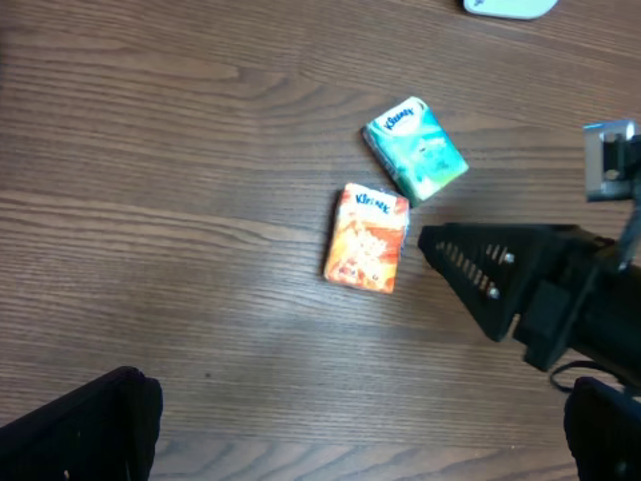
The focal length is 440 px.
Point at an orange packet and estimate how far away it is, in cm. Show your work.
Pixel: (371, 222)
Edges: (356, 286), (378, 191)
Apparent size = sqrt((378 - 356)**2 + (286 - 191)**2) = 98 px
True size ~ 7.3 cm
Distance from the camera = focal length * true size / apparent size = 440 * 7.3 / 98 = 32.8 cm
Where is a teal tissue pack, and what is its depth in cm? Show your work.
Pixel: (406, 138)
Edges: (389, 111), (440, 188)
Apparent size = sqrt((440 - 389)**2 + (188 - 111)**2) = 92 px
True size ~ 7.2 cm
Distance from the camera = focal length * true size / apparent size = 440 * 7.2 / 92 = 34.4 cm
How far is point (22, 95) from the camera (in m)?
0.307
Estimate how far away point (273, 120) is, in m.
0.344
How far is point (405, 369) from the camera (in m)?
0.343
